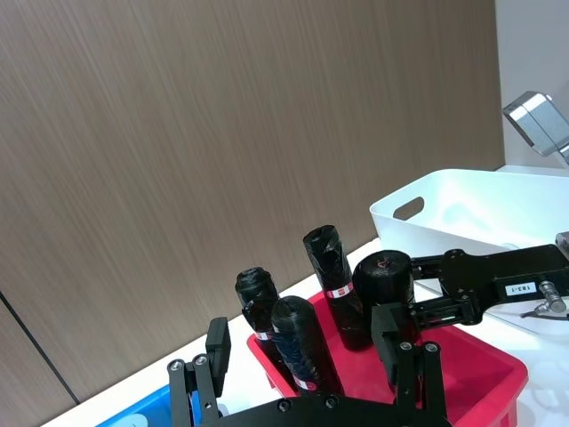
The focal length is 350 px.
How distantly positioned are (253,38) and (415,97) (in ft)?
1.131

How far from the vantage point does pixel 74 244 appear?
468 millimetres

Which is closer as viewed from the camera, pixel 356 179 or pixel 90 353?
pixel 90 353

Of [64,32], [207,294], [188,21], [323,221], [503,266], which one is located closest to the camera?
[503,266]

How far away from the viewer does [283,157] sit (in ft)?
1.920

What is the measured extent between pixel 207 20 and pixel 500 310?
543mm

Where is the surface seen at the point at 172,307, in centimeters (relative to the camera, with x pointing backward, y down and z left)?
(-54.2, 15.4, 17.7)

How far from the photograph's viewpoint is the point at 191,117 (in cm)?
51.1

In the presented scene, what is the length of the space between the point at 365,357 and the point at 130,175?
1.294ft

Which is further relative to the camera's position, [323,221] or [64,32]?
[323,221]

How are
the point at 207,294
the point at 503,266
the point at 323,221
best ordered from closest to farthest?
the point at 503,266 → the point at 207,294 → the point at 323,221

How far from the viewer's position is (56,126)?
1.443 feet

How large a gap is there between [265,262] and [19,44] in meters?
0.446

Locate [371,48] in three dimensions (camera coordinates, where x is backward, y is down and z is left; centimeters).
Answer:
(-62.5, -28.7, -15.3)

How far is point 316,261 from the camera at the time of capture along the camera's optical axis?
413 mm

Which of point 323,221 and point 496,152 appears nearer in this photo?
point 323,221

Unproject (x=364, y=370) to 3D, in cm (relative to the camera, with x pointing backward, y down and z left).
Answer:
(-41.4, 19.2, -9.4)

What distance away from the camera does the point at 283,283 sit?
2.056 ft

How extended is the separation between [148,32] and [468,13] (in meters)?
0.630

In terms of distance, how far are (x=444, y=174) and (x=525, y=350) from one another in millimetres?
323

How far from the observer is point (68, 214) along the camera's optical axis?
46.0 centimetres

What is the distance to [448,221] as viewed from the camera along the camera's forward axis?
638 millimetres

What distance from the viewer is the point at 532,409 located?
32.2cm
